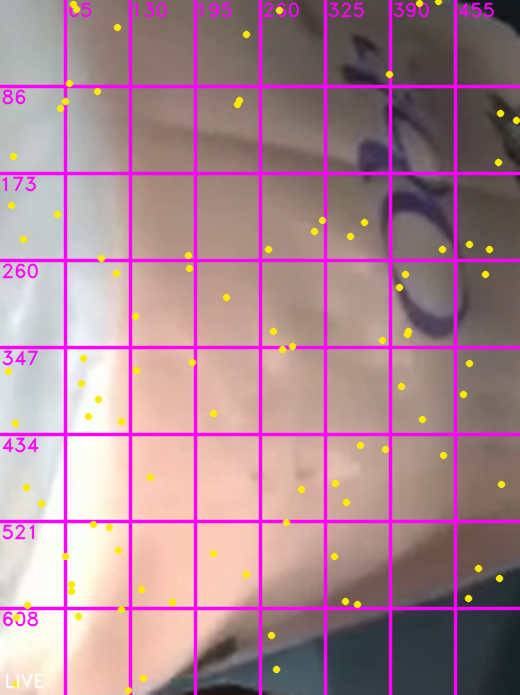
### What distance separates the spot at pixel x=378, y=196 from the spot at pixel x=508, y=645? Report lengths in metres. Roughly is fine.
0.18

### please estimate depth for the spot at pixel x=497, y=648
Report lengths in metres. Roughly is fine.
0.25

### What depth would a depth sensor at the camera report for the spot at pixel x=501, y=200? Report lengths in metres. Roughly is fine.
0.11

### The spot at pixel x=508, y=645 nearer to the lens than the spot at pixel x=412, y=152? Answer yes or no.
no

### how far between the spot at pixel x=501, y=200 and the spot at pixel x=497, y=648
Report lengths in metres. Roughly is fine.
0.17

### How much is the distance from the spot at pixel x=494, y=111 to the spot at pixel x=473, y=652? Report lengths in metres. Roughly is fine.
0.17

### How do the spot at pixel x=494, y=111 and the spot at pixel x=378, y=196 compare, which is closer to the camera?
spot at pixel x=378, y=196

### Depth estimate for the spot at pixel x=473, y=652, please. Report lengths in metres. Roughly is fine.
0.26

